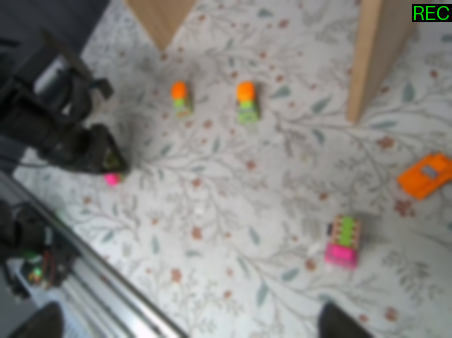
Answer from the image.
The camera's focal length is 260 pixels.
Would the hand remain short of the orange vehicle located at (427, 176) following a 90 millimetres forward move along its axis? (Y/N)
Y
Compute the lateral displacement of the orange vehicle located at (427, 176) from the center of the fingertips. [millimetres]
243 millimetres to the right
